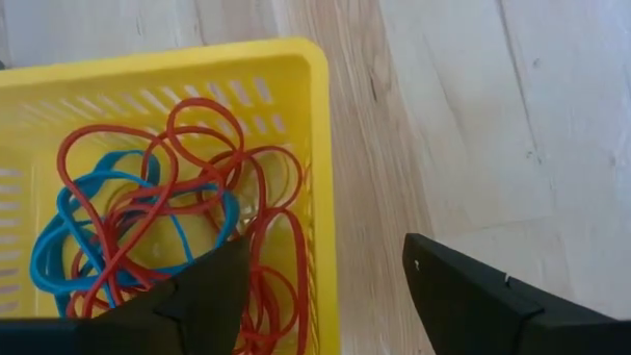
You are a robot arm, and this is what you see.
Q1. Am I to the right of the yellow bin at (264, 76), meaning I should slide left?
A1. yep

